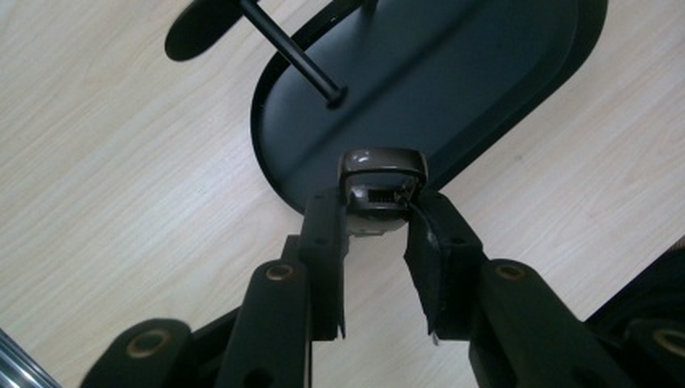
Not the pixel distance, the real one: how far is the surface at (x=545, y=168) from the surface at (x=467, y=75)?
10.3 centimetres
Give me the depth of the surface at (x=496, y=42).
28.1 centimetres
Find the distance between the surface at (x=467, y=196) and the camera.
29.1 centimetres
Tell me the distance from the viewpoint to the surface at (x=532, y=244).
29.7 centimetres
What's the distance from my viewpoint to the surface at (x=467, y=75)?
28.1 centimetres
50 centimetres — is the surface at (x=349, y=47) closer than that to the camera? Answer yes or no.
Yes
